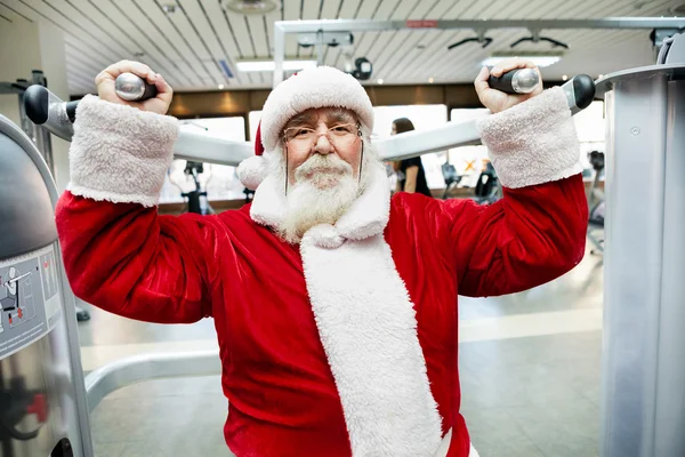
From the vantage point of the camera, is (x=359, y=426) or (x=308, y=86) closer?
(x=359, y=426)

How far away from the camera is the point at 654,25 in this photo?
3.90m

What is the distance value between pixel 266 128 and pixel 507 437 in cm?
153

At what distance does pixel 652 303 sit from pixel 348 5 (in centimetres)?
490

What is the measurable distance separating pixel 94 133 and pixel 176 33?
5717mm

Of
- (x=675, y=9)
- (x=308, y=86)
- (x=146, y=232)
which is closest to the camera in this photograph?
(x=146, y=232)

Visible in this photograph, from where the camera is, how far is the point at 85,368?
2.48 m

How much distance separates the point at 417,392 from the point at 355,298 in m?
0.20

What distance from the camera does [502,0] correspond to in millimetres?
5031

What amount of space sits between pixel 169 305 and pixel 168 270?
0.07m

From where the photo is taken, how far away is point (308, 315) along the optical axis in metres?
0.87

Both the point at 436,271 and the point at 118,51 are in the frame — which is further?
the point at 118,51

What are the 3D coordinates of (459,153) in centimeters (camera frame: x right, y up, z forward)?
(248, 159, 980)

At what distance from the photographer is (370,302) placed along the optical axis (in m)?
0.86

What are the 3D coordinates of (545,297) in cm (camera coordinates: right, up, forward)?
(157, -53, 358)

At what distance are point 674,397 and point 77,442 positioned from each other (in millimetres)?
1350

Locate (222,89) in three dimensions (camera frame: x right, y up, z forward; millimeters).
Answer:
(-2511, 2891, 9633)

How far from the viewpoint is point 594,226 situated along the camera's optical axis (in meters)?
4.54

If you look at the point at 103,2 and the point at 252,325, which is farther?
the point at 103,2

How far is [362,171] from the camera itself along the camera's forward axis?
1066mm

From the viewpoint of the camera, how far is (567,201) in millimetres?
860

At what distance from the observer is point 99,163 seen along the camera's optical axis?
2.45ft

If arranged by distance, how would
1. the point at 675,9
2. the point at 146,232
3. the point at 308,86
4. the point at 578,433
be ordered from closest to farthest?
the point at 146,232
the point at 308,86
the point at 578,433
the point at 675,9
